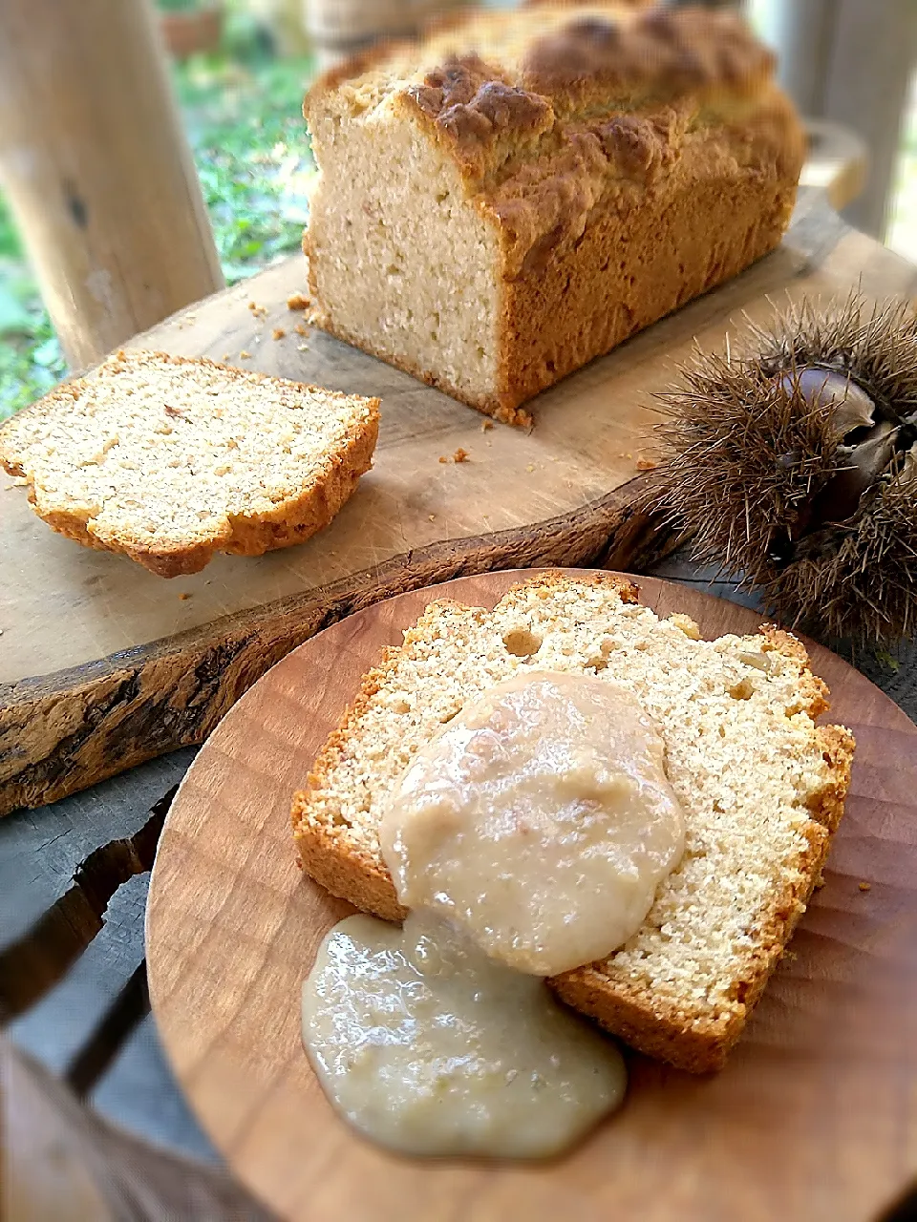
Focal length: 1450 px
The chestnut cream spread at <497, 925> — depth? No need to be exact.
25 cm
